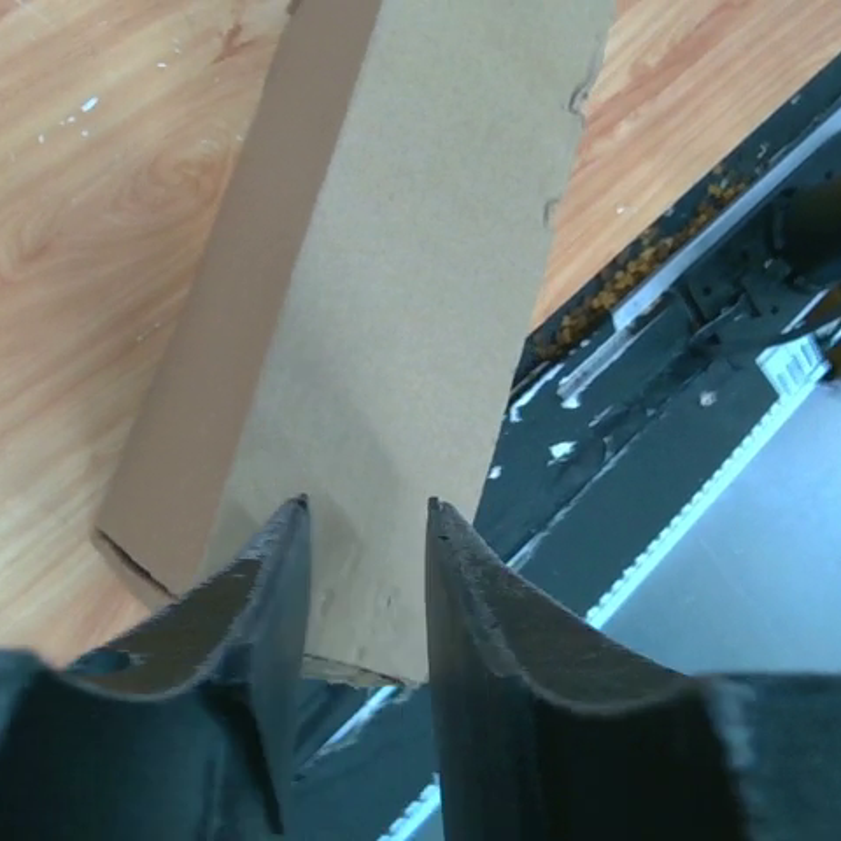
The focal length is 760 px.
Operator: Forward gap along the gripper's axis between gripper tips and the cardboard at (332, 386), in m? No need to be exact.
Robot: Around 0.03 metres to go.
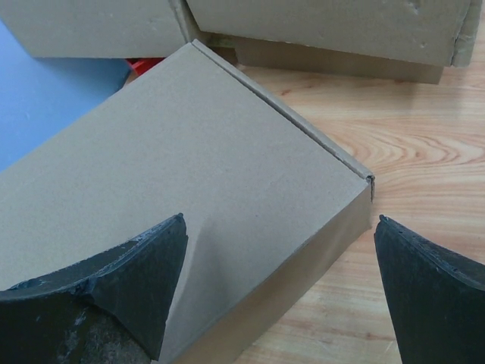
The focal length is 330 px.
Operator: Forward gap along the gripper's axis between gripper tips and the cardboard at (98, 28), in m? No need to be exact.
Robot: Around 0.18 metres to go.
